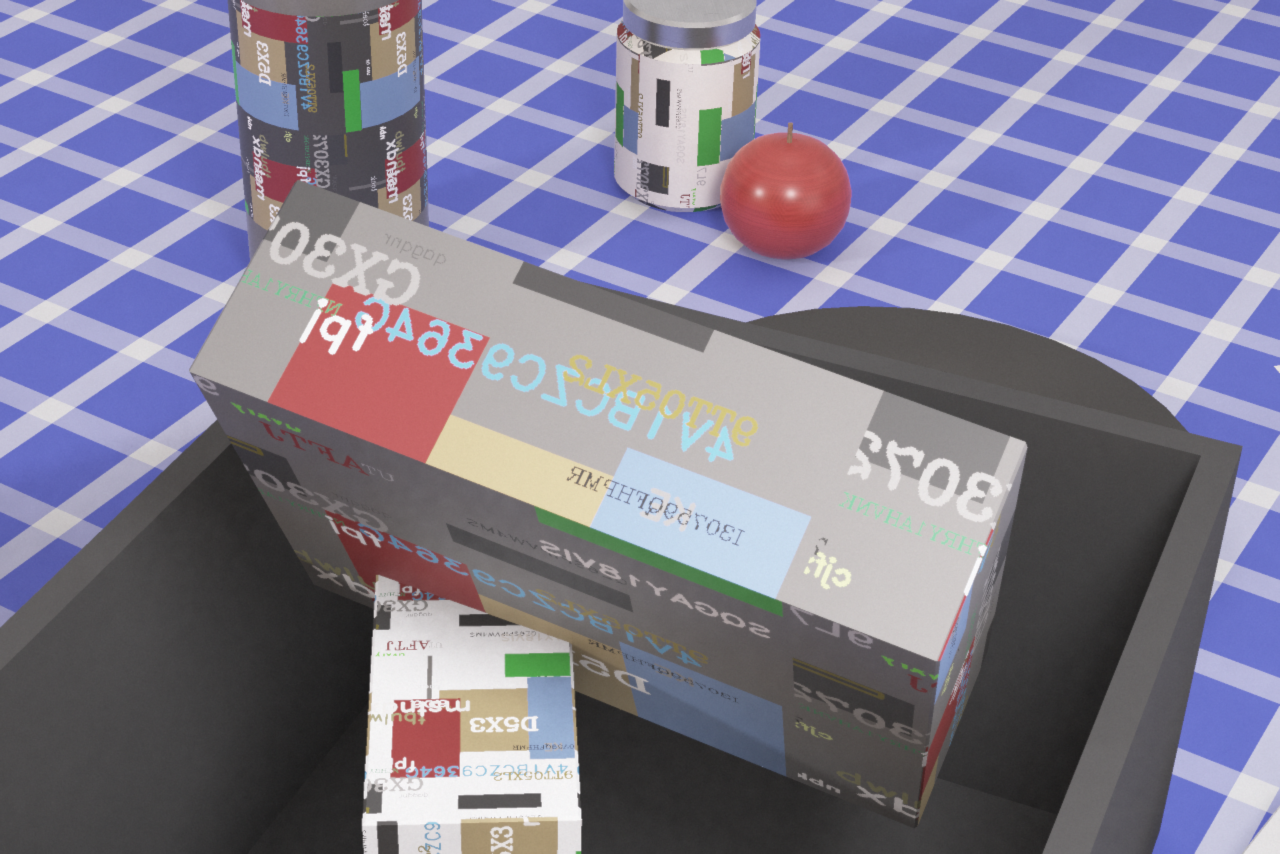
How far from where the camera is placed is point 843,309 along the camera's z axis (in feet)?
3.534

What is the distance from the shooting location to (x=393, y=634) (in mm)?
660

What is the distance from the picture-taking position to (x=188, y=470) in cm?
69.9

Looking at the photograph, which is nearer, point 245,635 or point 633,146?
point 245,635

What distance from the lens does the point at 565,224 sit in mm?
1167

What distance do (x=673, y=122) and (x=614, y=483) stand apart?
60.6cm

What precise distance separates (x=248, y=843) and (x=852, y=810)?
21.5 cm

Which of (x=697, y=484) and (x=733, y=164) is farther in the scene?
(x=733, y=164)

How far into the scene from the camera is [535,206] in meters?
1.182

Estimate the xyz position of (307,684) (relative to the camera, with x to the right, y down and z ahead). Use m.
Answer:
(-0.118, 0.091, 0.808)

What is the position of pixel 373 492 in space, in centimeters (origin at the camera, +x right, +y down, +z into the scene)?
(-7.1, 1.8, 61.0)

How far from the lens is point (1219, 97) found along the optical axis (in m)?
1.304

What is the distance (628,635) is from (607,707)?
241 mm

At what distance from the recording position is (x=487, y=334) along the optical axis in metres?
0.583

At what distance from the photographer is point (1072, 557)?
2.492ft

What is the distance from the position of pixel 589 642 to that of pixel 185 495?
137 mm
